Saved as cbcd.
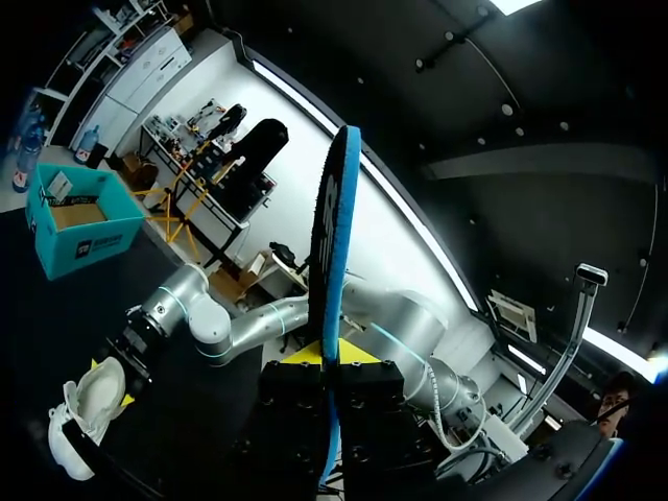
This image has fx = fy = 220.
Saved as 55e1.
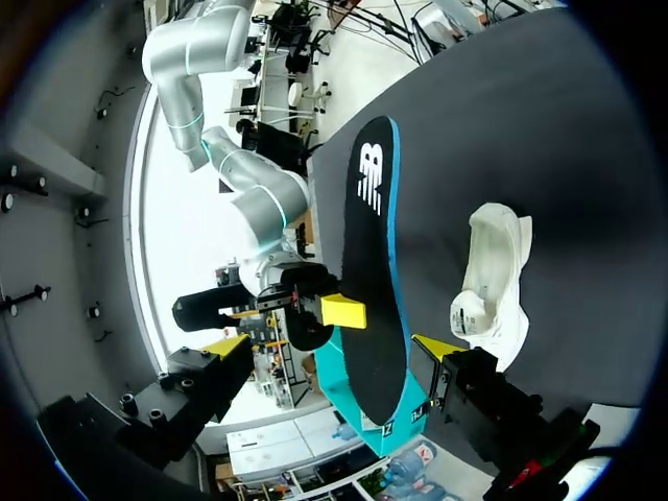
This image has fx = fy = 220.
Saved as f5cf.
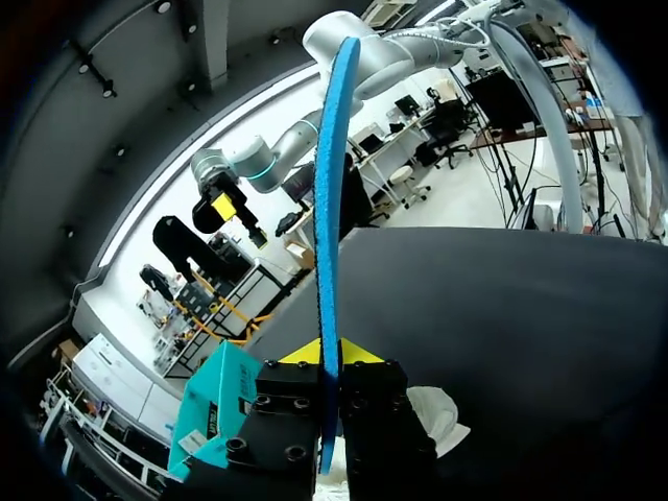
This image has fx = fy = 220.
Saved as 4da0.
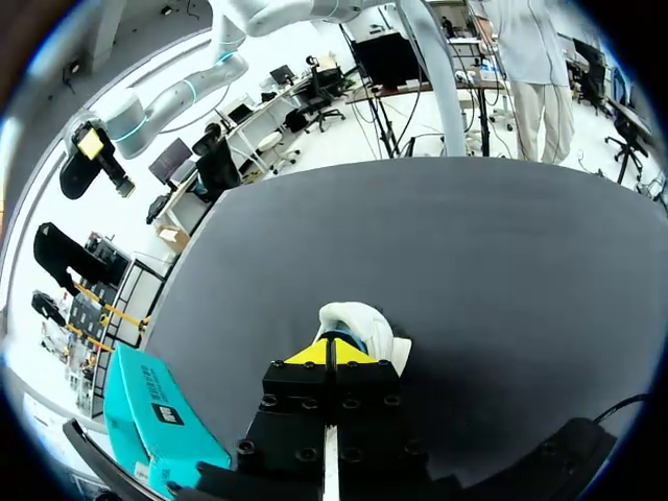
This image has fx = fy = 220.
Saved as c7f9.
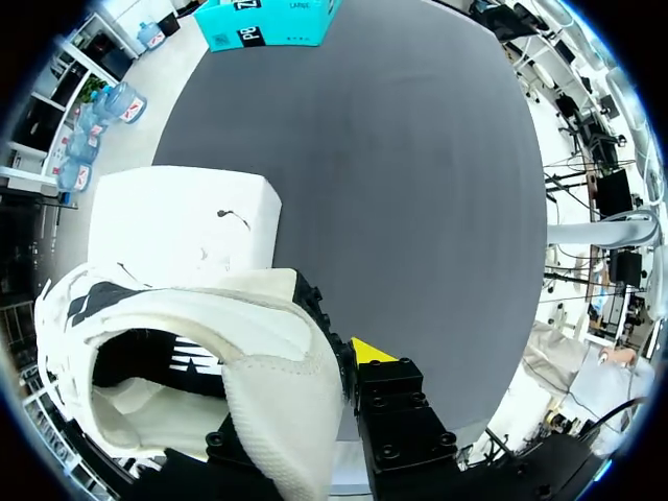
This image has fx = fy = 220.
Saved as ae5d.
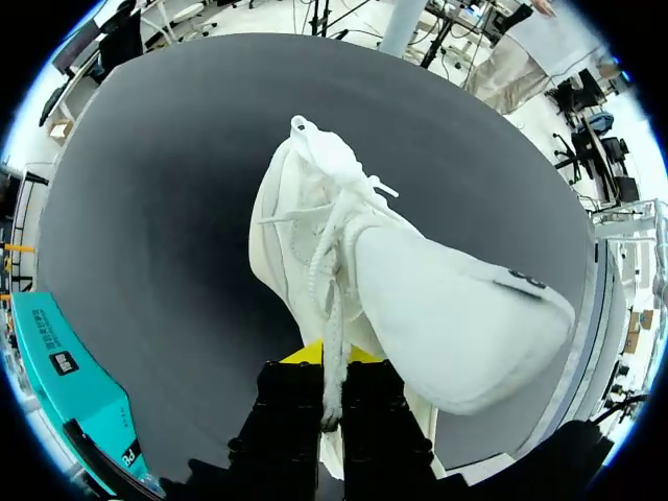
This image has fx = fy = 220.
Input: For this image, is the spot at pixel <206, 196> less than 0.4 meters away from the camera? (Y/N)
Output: Y
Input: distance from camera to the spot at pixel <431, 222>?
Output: Around 0.23 meters
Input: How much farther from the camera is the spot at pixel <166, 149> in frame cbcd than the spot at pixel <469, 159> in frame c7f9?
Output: 1.73 meters
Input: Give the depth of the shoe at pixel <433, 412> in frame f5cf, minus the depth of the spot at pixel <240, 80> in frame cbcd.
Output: -2.32 meters
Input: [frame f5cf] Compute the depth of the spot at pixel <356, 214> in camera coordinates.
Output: Around 2.59 meters
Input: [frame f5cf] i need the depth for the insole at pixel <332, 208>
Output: Around 0.07 meters
